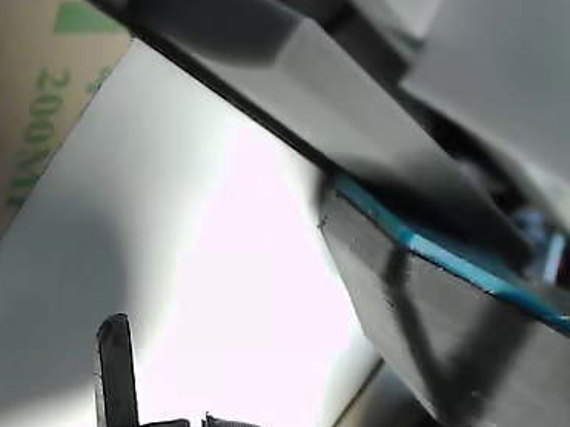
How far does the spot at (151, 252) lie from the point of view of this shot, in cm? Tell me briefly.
The spot at (151, 252) appears at a camera distance of 12.7 cm.
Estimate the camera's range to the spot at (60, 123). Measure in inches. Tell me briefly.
Along the camera's viewing axis, the spot at (60, 123) is 4.1 in out.
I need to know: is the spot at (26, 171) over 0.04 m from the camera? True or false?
true
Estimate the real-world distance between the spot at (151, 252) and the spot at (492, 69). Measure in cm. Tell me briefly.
A string stretched from the spot at (151, 252) to the spot at (492, 69) would measure 21.2 cm.
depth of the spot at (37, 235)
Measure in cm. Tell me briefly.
From the viewpoint of this photo, the spot at (37, 235) is 11.1 cm away.
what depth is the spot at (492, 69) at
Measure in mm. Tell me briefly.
The spot at (492, 69) lies at roughly 318 mm from the camera.
